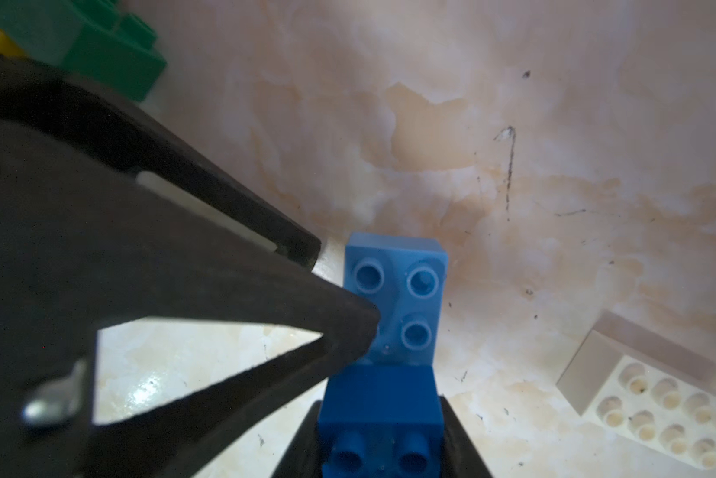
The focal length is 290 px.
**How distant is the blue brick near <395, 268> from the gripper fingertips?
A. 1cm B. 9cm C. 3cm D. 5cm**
D

